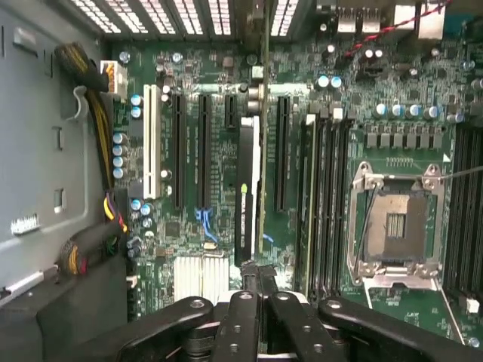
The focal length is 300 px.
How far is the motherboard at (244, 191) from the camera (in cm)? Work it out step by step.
Actual size ≈ 26.2 cm
Edges: (128, 191), (453, 191)
Size in pixels = 453 − 128 = 325 px
Distance from the camera = focal length × actual size ÷ size in pixels = 300 × 26.2 ÷ 325 = 24.2 cm
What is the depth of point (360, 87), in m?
0.23
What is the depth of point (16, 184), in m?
0.15
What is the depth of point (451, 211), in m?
0.24
